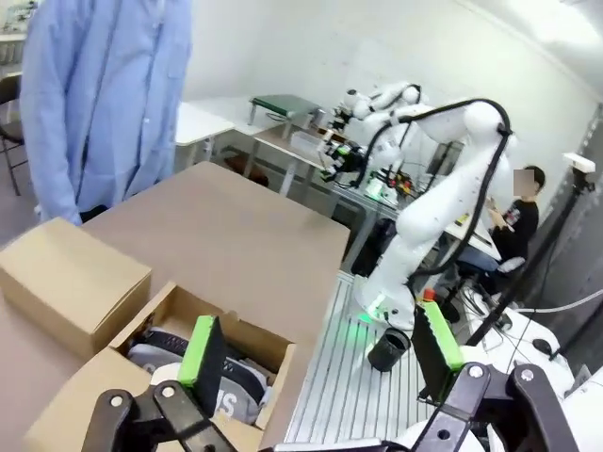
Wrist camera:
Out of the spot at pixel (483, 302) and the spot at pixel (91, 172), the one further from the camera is the spot at pixel (483, 302).
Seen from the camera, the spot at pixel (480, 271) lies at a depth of 2229 mm.
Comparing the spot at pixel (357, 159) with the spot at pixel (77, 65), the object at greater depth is the spot at pixel (357, 159).
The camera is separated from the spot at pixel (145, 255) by 699 mm.
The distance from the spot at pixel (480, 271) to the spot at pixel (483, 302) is 1197 mm.
